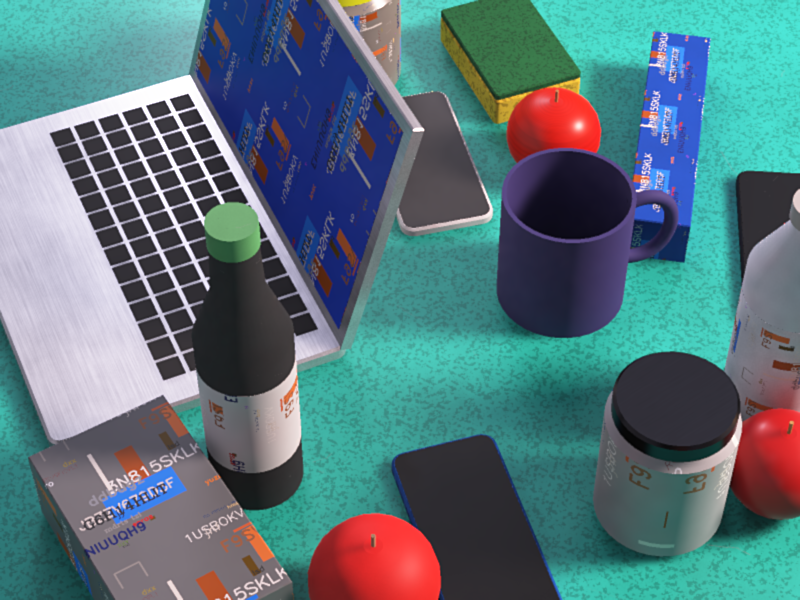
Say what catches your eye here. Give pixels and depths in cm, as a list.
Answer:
- mug [567, 270]: 117.6 cm
- sponge [506, 52]: 138.0 cm

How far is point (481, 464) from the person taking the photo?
1145mm

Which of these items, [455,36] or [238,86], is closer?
[238,86]

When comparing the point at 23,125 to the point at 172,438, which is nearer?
the point at 172,438

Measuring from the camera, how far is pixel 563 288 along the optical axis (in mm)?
1189

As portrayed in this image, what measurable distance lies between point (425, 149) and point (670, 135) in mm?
182

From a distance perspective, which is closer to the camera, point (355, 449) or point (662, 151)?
point (355, 449)

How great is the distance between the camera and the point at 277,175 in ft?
4.152

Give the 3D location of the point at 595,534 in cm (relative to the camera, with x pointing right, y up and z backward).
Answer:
(12.2, -14.7, -111.9)

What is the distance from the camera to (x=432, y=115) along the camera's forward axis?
4.480 ft

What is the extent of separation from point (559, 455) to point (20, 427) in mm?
354

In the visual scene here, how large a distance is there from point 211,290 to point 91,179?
0.335 metres

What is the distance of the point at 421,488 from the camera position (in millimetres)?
1133

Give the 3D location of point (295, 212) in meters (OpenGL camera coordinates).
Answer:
(-0.073, 0.061, -1.245)

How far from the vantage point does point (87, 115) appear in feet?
4.464

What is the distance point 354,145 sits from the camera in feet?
3.791

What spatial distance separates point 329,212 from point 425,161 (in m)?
0.156

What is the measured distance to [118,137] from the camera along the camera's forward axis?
1.343 metres
